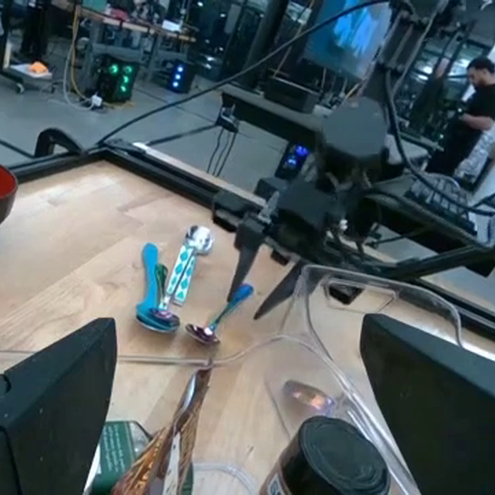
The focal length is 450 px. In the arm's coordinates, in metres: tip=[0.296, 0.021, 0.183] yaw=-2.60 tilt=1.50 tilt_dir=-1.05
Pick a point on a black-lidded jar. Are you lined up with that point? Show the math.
Black-lidded jar: pixel (336, 461)
Where the gripper would land, going straight down: below the image
Offset right in the image ~ 0.086 m
Offset up in the image ~ 0.050 m
Image right, in the arm's axes = (cos(yaw), sin(yaw)) = (cos(-2.60), sin(-2.60)) = (-0.857, -0.516)
Image up, in the arm's axes = (-sin(yaw), cos(yaw)) = (0.516, -0.857)
Move = offset right * image right + offset up * image up = 0.086 * (-0.857, -0.516) + 0.050 * (0.516, -0.857) = (-0.048, -0.087) m
Target = tip + move = (0.296, 0.021) + (-0.048, -0.087) = (0.248, -0.066) m
Length of the move = sqrt((-0.048)**2 + (-0.087)**2) = 0.099 m
Lined up (within 0.02 m)? 0.099 >= 0.02, so no
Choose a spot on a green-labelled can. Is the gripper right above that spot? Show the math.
Green-labelled can: pixel (117, 454)
Where the gripper would land, going straight down: below the image
Offset right in the image ~ -0.002 m
Offset up in the image ~ 0.076 m
Image right, in the arm's axes = (cos(yaw), sin(yaw)) = (cos(-2.60), sin(-2.60)) = (-0.857, -0.516)
Image up, in the arm's axes = (-sin(yaw), cos(yaw)) = (0.516, -0.857)
Move = offset right * image right + offset up * image up = -0.002 * (-0.857, -0.516) + 0.076 * (0.516, -0.857) = (0.041, -0.064) m
Target = tip + move = (0.296, 0.021) + (0.041, -0.064) = (0.337, -0.043) m
Length of the move = sqrt(0.041**2 + (-0.064)**2) = 0.076 m
Lined up (within 0.02 m)? 0.076 >= 0.02, so no
